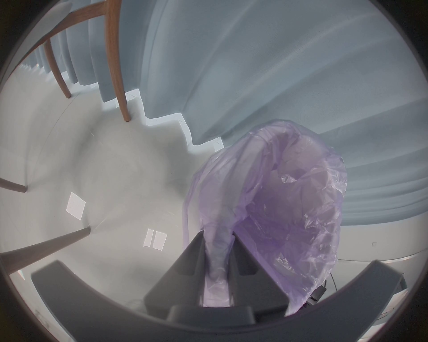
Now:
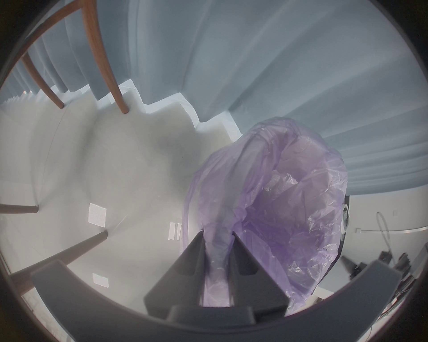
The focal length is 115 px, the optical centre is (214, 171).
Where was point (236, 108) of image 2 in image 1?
[228, 138]
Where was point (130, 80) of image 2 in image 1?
[137, 90]
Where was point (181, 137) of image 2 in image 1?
[174, 154]
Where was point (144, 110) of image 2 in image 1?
[145, 122]
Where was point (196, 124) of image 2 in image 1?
[189, 146]
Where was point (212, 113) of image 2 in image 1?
[205, 139]
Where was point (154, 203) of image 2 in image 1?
[139, 210]
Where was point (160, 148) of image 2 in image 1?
[153, 161]
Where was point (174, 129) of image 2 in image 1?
[169, 145]
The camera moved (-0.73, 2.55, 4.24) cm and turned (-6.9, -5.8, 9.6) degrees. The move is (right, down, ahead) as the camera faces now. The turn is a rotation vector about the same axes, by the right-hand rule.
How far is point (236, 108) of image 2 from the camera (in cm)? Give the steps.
Match in image 1: (228, 138)
Lens distortion: too large to triangulate
Depth by eye: about 39.1 cm
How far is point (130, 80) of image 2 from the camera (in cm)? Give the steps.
Match in image 1: (137, 90)
Lens distortion: too large to triangulate
Depth by eye: about 31.0 cm
